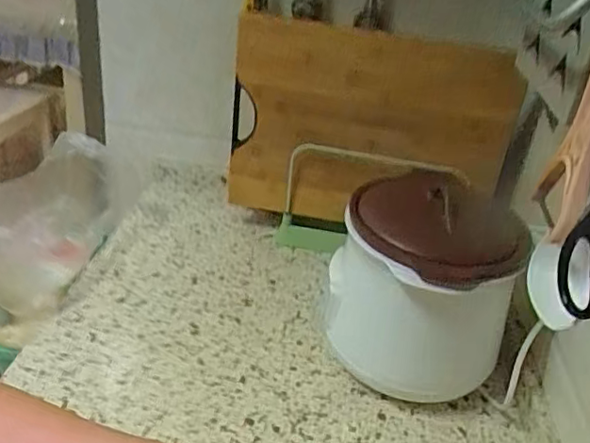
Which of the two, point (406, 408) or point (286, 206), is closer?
point (406, 408)

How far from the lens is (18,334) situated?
70.2 centimetres

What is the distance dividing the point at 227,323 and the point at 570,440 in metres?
0.412

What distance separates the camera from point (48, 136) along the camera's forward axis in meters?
2.722

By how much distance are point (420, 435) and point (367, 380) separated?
0.269 feet

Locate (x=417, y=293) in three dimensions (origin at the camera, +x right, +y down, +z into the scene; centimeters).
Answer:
(11.7, 6.9, 55.8)

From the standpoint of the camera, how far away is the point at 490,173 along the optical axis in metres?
0.902

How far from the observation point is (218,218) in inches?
38.00

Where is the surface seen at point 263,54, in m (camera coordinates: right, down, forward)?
(-0.045, -0.237, 0.824)

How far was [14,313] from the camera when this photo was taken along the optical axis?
2.384 ft

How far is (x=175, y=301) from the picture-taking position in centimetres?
78.1

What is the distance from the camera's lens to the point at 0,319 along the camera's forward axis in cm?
73.6

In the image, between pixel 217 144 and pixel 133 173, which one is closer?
pixel 133 173

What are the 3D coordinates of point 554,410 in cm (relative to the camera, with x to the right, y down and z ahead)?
(27.5, 20.0, 61.6)

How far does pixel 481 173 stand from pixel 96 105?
0.655 metres

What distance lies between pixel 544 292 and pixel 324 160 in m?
0.530

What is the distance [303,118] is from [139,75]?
389mm

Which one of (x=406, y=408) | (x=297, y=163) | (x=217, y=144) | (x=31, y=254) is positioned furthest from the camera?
(x=217, y=144)

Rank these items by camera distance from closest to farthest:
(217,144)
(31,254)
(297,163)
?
(31,254) → (297,163) → (217,144)

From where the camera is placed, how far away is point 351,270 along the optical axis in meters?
0.625

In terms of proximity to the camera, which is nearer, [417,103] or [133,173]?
[417,103]

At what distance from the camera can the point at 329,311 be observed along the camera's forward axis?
68.0cm

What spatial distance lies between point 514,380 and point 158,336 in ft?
1.385
